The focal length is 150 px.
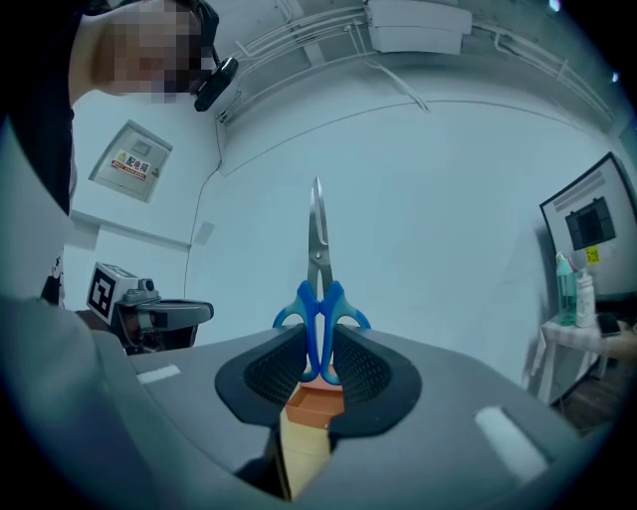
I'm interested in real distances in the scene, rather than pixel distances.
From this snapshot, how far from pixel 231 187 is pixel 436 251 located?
4.588ft

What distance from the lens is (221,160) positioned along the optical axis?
122.6 centimetres

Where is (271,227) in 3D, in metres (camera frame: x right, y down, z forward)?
(-0.274, -0.135, 0.816)

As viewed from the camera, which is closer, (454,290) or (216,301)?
(454,290)

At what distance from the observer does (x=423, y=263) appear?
519mm

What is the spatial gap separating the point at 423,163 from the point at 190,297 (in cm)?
173.2

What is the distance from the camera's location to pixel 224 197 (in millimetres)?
1067

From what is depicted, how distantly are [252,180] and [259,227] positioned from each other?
16.17 inches

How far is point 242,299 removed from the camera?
2.577 ft

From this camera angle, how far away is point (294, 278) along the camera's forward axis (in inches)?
27.64

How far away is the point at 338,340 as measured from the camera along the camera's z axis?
95 millimetres

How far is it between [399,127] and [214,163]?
5.172 feet

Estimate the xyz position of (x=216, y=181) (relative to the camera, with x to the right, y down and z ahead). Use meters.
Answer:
(-0.912, -0.615, 1.102)

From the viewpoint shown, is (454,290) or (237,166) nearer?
(454,290)

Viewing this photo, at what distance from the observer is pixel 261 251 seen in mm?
806

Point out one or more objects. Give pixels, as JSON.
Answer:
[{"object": "scissors", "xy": [319, 290]}]

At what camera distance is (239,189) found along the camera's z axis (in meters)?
1.010

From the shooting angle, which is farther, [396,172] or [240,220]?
[240,220]
